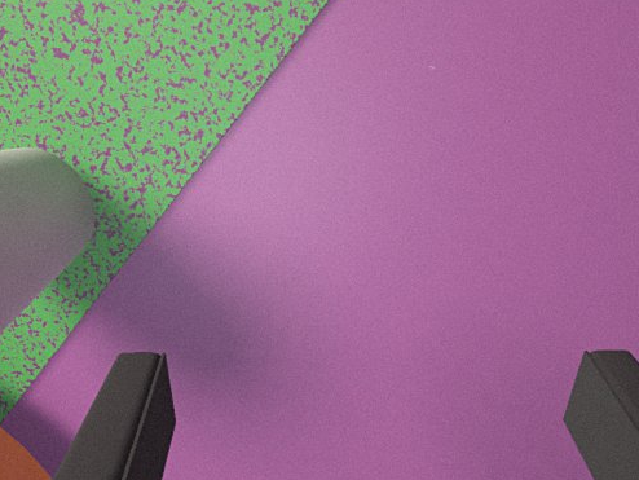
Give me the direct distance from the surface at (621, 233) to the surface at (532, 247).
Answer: roughly 30 millimeters
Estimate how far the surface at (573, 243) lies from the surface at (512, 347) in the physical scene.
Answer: roughly 47 millimeters
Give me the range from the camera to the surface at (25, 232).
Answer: roughly 172 millimeters
